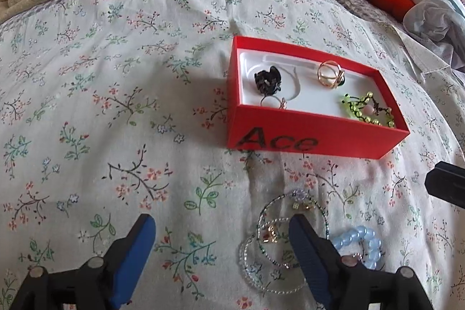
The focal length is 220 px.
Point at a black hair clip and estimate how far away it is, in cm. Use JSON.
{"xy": [266, 80], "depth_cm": 17.5}
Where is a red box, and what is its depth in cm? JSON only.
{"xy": [302, 130], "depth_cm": 16.5}
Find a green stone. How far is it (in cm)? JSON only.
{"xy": [342, 80], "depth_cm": 18.6}
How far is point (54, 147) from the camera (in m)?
0.17
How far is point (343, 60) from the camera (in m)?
0.19
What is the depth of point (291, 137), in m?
0.17
